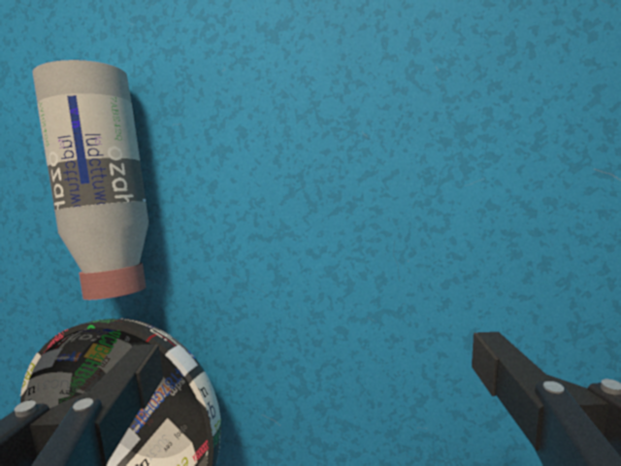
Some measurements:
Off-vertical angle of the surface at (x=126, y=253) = 20°
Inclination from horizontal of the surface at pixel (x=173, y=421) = 0°
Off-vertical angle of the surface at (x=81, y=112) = 58°
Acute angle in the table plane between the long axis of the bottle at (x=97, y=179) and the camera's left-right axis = 83°
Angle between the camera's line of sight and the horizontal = 76°
